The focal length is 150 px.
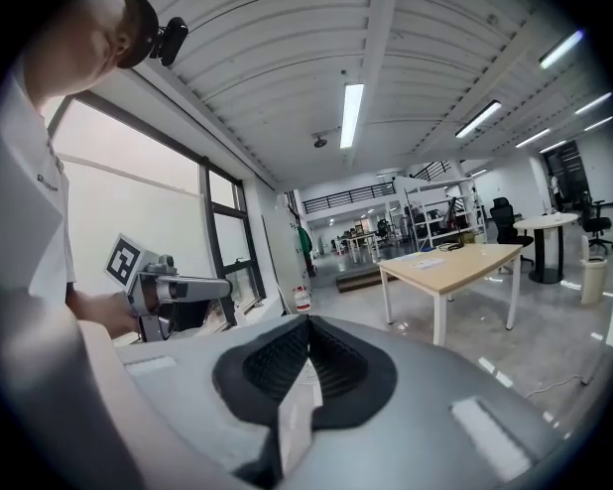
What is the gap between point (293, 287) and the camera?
2.47 meters

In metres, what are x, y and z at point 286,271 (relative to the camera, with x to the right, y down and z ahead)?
(-0.340, 0.441, 2.484)

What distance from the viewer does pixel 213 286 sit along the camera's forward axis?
0.20 metres

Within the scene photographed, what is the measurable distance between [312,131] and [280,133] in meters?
0.53

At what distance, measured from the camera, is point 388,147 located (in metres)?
2.79

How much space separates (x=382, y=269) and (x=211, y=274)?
196.6 centimetres

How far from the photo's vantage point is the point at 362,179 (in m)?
4.74

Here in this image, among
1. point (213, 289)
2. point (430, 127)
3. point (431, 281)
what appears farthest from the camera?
point (430, 127)

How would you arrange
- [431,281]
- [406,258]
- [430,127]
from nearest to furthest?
[431,281] < [406,258] < [430,127]

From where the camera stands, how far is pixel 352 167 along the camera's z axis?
3380mm

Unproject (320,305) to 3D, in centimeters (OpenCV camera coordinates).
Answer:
(26.4, 111.4, 267.3)

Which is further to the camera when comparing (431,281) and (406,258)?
(406,258)

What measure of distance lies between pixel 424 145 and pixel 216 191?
4.47 metres

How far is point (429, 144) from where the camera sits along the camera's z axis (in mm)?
2384

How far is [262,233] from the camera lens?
8.305ft

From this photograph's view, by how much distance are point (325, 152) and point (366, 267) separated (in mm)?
2854

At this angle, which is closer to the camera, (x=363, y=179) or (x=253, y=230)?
(x=253, y=230)

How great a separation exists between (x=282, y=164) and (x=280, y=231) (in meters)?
1.54

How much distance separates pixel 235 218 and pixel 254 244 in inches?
21.53

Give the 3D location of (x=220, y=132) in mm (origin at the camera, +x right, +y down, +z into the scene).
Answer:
(-1068, -1382, 1435)

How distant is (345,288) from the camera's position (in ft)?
10.23

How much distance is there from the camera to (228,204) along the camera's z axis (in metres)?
2.29

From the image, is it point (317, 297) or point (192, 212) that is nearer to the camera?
point (192, 212)
